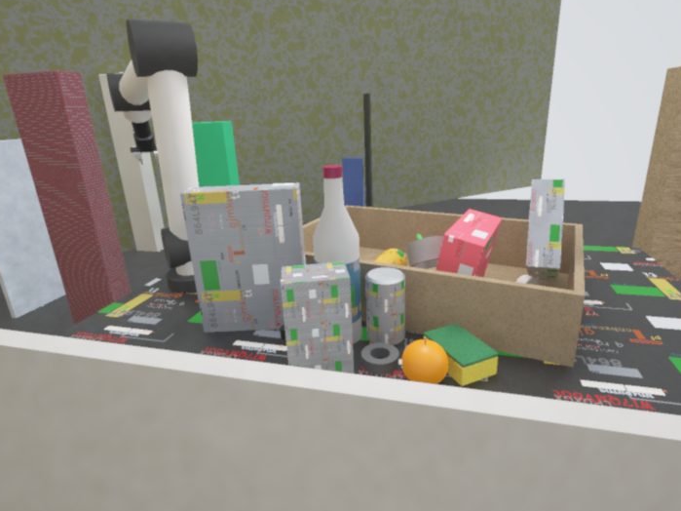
Question: how far between the sponge near [465, 354] and the can near [385, 305]
(in cm) Just the number.
Answer: 14.4

Question: Can you tell how far the spot at pixel [240, 408] is from the camera? (in cm) Just the number.
Answer: 28.8

Question: How distant is the spot at pixel [291, 186] from the spot at pixel [240, 408]? (in cm) Just the number.
Answer: 46.9

Question: Is the can near [385, 305] nearer than 29 cm to the camera or not? Answer yes or no.
Answer: No.

Question: The spot at pixel [161, 123]: how much farther than the sponge near [465, 354]? (in cm) Just the number.
Answer: 19.1

Question: Please report the distance between the lens and the spot at pixel [284, 492]. (in cm) Just the number.
Answer: 30.5

Question: The spot at pixel [304, 390] further away than the spot at pixel [246, 304]? Answer yes or no.
Answer: No.

Question: So how far away from us is the spot at pixel [291, 186] in this picture? (in cm) Just the number.
Answer: 70.1

